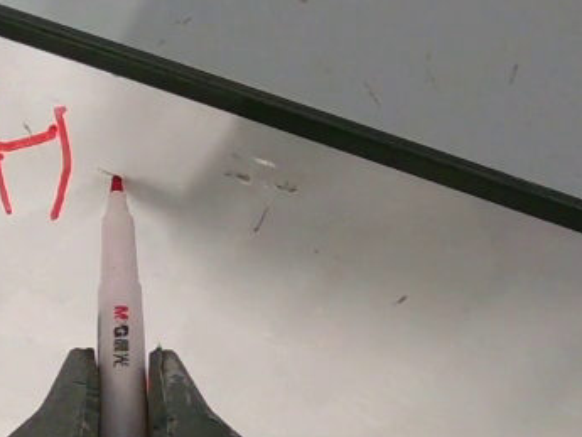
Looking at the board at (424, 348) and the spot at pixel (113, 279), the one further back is the board at (424, 348).
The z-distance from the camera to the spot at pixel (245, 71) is 35.7 cm.
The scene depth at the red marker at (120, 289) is 14.8 cm.
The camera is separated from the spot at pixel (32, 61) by 16.8 cm.
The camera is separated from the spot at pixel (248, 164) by 17.6 cm.
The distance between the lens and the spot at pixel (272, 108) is 16.8 cm.
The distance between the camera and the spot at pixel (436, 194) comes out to 17.3 cm.
